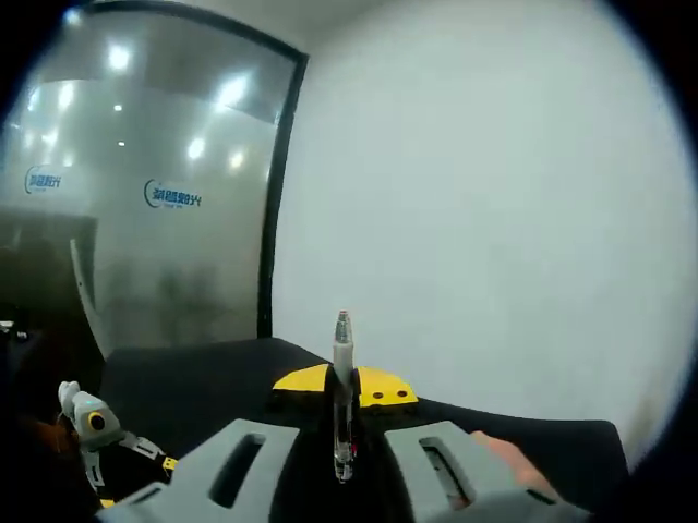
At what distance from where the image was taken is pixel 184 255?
708mm

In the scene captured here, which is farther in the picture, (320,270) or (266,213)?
(266,213)

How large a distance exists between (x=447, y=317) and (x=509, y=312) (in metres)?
0.15

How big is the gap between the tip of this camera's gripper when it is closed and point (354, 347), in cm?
55.9

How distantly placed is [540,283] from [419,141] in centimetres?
46.2

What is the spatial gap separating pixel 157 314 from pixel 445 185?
1015 mm

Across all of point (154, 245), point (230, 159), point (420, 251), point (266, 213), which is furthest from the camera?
point (266, 213)

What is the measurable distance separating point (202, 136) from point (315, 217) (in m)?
0.60

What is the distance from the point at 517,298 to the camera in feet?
1.23

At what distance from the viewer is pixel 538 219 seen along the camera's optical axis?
1.143 ft

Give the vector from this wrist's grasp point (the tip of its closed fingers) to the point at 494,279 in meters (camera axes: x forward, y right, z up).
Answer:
(0.284, 0.299, 0.017)

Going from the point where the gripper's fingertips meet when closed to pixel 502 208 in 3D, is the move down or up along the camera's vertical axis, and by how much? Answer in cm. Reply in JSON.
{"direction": "up", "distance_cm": 16.8}

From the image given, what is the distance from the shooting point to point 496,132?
0.40 meters

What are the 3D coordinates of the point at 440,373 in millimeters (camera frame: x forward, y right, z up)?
(472, 223, -267)

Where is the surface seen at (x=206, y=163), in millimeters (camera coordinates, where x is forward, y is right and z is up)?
(737, -558, 389)

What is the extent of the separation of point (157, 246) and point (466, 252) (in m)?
0.96

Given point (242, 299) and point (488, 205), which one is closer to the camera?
point (488, 205)

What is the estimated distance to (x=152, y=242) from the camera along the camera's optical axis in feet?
1.99

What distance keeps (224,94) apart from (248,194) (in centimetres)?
51.4

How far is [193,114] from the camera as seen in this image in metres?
0.65

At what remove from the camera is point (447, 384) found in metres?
0.46

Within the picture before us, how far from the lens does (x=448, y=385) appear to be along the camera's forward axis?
45.2 centimetres

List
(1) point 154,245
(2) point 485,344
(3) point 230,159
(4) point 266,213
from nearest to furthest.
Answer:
(2) point 485,344
(1) point 154,245
(3) point 230,159
(4) point 266,213

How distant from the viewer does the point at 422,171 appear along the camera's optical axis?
1.749 feet

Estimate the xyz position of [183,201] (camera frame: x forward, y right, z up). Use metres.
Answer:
(0.687, -0.611, 0.227)

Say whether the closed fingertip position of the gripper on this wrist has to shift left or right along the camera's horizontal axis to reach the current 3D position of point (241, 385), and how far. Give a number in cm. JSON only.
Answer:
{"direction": "left", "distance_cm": 27.9}

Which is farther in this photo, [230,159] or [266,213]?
[266,213]
